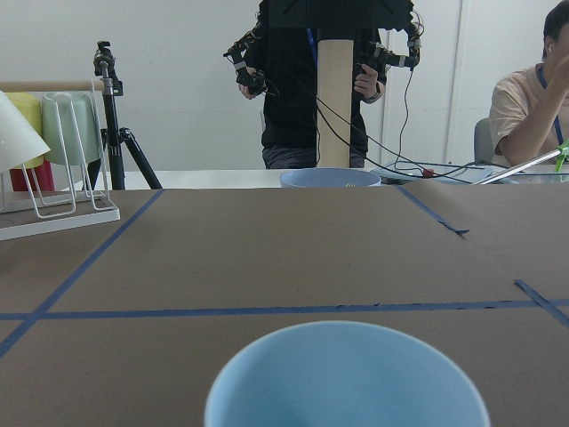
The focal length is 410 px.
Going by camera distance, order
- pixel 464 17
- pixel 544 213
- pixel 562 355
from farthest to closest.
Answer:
pixel 464 17
pixel 544 213
pixel 562 355

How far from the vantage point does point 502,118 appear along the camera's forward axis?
1515mm

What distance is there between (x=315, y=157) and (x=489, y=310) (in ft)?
4.044

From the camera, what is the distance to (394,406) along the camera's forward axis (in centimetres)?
15.7

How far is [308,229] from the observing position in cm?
50.6

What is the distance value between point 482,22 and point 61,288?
2.745 metres

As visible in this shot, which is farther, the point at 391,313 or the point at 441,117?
the point at 441,117

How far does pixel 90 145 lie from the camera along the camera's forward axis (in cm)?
55.2

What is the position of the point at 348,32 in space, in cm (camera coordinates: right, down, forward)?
(18.5, -53.0, 119.5)

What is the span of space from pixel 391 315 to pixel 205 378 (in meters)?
0.147

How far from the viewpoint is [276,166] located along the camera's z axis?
154.6cm

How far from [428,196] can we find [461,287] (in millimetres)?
312

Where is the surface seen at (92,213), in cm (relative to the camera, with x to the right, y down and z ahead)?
(-25.1, -0.4, 53.7)

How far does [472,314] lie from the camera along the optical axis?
12.47 inches

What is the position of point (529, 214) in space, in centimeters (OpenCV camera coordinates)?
(32.8, -0.1, 55.5)

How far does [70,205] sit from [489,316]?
1.756 ft

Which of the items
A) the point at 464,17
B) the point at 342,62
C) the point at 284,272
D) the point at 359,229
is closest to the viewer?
the point at 284,272

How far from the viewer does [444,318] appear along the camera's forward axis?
31.1 centimetres

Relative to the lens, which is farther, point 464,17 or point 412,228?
point 464,17

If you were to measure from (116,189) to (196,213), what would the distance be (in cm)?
32.0

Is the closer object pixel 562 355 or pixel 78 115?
pixel 562 355

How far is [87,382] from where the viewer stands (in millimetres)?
246

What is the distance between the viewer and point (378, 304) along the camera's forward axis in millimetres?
331
